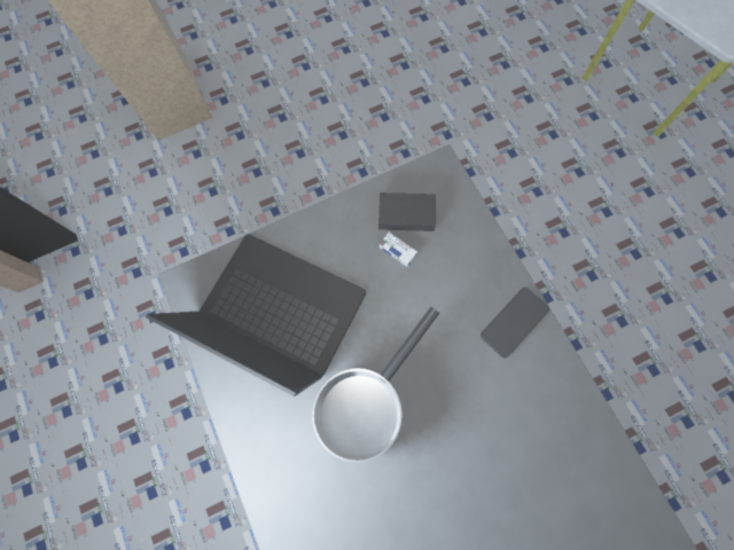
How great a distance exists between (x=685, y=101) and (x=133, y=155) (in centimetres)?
219.2

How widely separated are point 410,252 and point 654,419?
122.3cm

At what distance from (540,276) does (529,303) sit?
858 mm

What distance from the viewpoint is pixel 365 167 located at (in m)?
2.03

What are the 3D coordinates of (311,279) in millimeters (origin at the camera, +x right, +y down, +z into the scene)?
(-124, 9, 1098)

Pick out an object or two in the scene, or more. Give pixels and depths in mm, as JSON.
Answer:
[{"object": "pot", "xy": [364, 406], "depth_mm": 1021}, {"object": "phone", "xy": [514, 322], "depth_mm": 1059}, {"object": "laptop", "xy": [272, 316], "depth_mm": 1074}, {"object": "box", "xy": [398, 249], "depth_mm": 1100}]

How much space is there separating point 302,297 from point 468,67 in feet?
5.12

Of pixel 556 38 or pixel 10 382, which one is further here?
pixel 556 38

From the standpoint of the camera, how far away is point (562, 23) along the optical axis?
7.256 ft

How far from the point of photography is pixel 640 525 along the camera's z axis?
94.4cm

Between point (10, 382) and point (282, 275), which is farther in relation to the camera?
point (10, 382)

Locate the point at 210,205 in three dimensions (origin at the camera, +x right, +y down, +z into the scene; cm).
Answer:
(-63.9, -28.3, 200.1)

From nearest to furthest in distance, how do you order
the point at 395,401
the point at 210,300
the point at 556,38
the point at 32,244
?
1. the point at 395,401
2. the point at 210,300
3. the point at 32,244
4. the point at 556,38

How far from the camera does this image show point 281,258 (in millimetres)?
1115

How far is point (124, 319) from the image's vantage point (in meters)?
1.87

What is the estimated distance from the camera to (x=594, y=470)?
3.200 feet

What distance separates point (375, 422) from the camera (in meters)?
1.01

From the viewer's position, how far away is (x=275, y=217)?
6.486 ft
